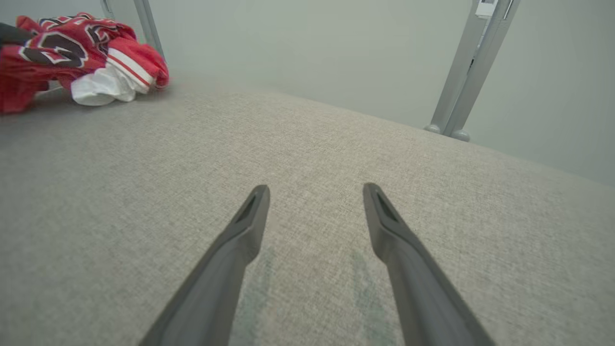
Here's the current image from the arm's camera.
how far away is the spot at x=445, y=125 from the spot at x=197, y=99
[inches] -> Around 19.6 in
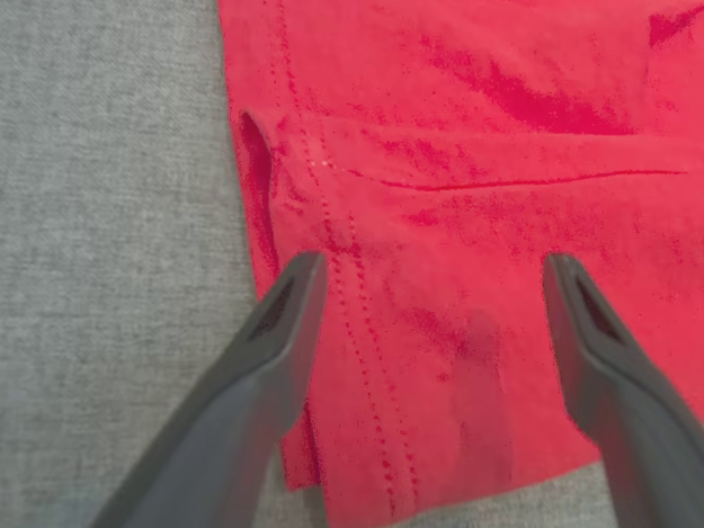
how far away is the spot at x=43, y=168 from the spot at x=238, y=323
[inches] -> Around 2.1 in
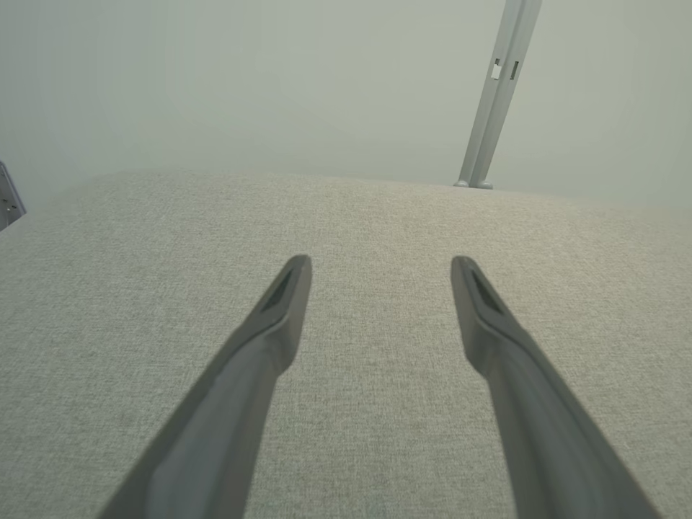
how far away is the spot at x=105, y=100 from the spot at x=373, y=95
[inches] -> Around 18.2 in
